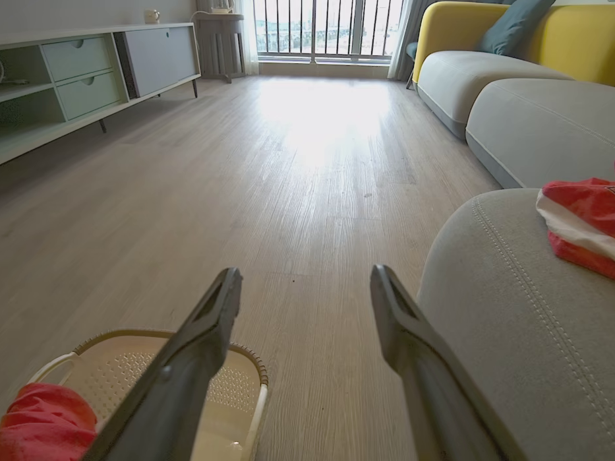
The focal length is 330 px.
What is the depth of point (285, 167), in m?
1.413
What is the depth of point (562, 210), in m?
0.354
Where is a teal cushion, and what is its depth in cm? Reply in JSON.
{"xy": [515, 26], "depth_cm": 197.0}
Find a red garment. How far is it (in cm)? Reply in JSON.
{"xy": [47, 429], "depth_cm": 37.3}
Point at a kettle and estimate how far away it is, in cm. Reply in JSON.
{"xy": [222, 3], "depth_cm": 293.7}
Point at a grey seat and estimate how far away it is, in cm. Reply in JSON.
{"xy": [594, 366], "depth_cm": 23.9}
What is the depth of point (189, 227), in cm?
102.8
